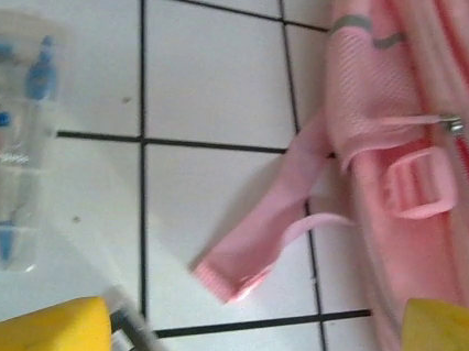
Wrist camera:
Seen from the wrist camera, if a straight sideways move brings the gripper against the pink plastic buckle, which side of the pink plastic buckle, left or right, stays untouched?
right

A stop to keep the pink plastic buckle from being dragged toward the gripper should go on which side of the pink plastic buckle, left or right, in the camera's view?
left

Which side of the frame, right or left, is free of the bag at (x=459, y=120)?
left

